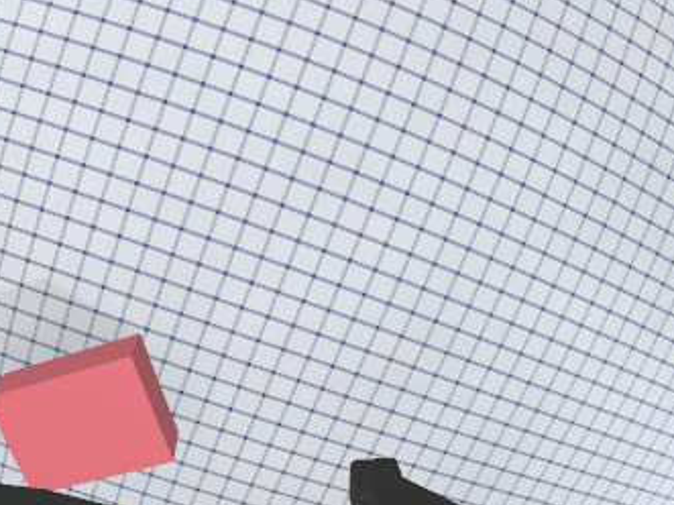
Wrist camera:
What's the extra depth of the point at (550,422) beyond the point at (227,212)?
1: 0.101 m 2: 0.024 m 3: 0.038 m 4: 0.062 m
3
What's the camera depth reading for the point at (90,110)?
1: 0.834 m 2: 0.209 m 3: 0.417 m
2
Say the depth of the point at (410,304).
1: 0.240 m 2: 0.114 m 3: 0.054 m
1
Is the gap between the camera and the block at (86,416) smaller than 0.5 m?
1: Yes 2: No
1
